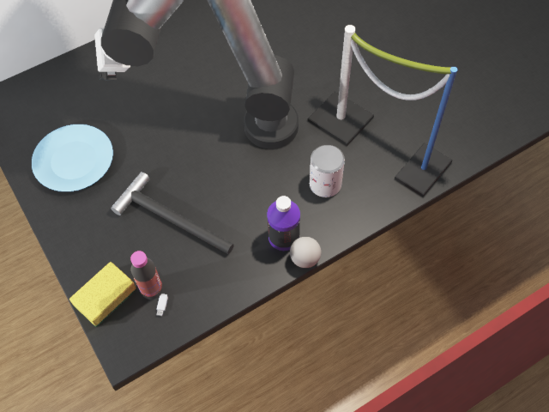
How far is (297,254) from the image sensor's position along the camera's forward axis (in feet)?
4.780

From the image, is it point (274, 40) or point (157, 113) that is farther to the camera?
point (274, 40)

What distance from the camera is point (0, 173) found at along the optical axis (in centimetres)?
259.6

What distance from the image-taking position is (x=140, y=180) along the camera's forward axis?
1592 mm

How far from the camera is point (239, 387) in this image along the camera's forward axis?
2177 mm

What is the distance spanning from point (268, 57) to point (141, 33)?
0.958ft

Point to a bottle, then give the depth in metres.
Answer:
(146, 275), 1.379 metres

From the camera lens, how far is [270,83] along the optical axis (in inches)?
59.17

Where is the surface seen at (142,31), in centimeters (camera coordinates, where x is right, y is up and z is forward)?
(-24.1, 32.0, 127.5)

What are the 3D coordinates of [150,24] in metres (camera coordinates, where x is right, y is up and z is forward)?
(-0.230, 0.337, 1.292)

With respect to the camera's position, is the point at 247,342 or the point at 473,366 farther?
the point at 247,342

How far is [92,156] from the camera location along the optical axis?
1.654m

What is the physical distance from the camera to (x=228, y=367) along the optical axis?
2.209 m

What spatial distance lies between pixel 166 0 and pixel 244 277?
1.935 feet

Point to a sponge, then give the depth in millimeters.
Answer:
[103,293], 1442 millimeters

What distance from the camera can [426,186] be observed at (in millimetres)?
1583

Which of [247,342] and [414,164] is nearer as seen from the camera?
[414,164]

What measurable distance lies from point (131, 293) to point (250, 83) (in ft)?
1.701

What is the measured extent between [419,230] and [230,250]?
110.9 centimetres
